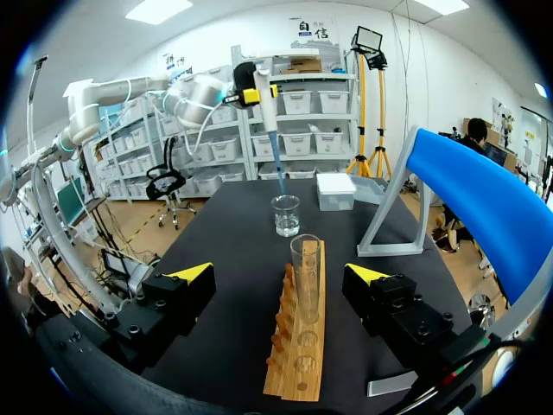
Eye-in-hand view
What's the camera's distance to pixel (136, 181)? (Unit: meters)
Looks like 2.398 meters.
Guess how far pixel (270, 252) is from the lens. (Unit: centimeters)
Pixel (270, 252) sits about 39.5 centimeters away.
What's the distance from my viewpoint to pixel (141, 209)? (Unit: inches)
About 90.9 inches from the camera.
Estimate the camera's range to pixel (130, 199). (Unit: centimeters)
That's 255.0 centimeters.
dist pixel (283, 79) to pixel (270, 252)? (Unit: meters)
That's roughly 1.646 meters.
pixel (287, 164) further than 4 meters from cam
Nope.
